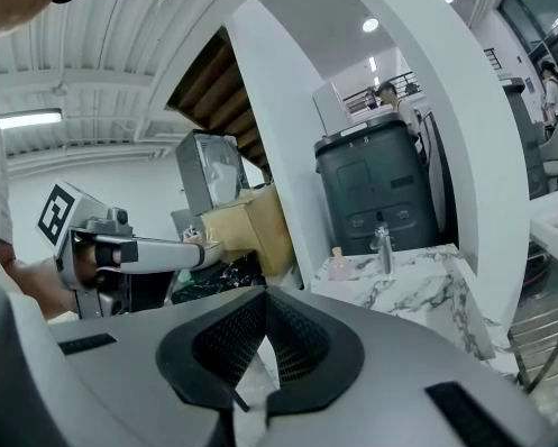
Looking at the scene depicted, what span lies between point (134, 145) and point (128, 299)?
130.14 inches

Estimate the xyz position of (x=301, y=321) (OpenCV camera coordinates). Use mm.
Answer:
(11, 50, 81)

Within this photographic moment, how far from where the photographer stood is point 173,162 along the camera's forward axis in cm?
296.3

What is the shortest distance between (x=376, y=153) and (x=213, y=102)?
2.164 m

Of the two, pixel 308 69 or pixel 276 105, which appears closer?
pixel 276 105

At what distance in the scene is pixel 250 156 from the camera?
9.202ft

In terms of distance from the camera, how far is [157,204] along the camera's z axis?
2.698 meters

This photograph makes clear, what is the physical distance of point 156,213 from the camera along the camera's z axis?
2.666 m

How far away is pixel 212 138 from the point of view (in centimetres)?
158.7

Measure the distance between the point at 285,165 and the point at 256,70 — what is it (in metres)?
0.726

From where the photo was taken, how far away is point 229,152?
5.744ft

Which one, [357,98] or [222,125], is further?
[357,98]

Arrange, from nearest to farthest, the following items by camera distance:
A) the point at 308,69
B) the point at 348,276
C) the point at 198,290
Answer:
the point at 348,276 → the point at 198,290 → the point at 308,69

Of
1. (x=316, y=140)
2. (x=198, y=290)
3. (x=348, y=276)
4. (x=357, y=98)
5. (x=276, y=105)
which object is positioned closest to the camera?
(x=348, y=276)

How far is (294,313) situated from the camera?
85mm

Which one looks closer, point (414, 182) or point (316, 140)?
point (414, 182)

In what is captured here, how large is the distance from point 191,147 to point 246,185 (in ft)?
2.384

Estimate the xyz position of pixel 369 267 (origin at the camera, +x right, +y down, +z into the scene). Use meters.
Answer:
(0.324, 0.164, 0.571)

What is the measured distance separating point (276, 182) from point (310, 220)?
0.332 meters

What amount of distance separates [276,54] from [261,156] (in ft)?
5.568

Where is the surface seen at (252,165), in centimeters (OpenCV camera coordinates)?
(-50.4, -108.0, 302.8)

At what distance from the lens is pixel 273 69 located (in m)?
1.068

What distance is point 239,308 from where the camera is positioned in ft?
0.278
